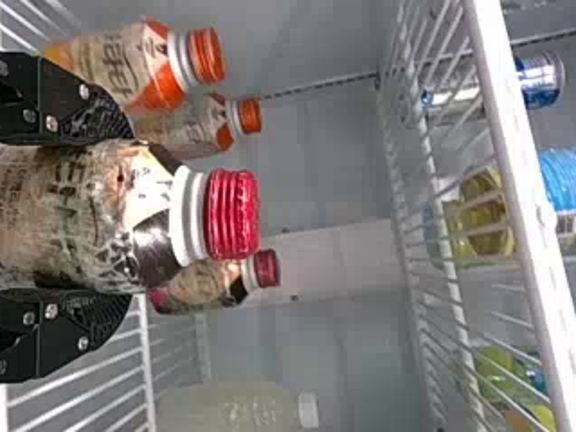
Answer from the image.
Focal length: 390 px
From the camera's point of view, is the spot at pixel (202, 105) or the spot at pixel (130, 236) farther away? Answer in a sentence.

Between the spot at pixel (130, 236) and the spot at pixel (202, 105), the more distant from the lens is the spot at pixel (202, 105).

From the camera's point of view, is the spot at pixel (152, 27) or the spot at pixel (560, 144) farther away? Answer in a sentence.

Between the spot at pixel (560, 144) and the spot at pixel (152, 27), the more distant from the lens is the spot at pixel (560, 144).

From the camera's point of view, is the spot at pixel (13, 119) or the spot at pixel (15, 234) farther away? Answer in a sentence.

Between the spot at pixel (15, 234) and the spot at pixel (13, 119), the more distant from the lens is the spot at pixel (15, 234).

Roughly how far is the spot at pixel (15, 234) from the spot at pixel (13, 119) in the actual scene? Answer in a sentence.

Measured point to point, the spot at pixel (15, 234) and the spot at pixel (13, 119) are 0.052 meters apart.

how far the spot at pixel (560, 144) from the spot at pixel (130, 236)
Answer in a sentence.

From the spot at pixel (560, 144) to the spot at pixel (130, 236) it is 0.555 meters.

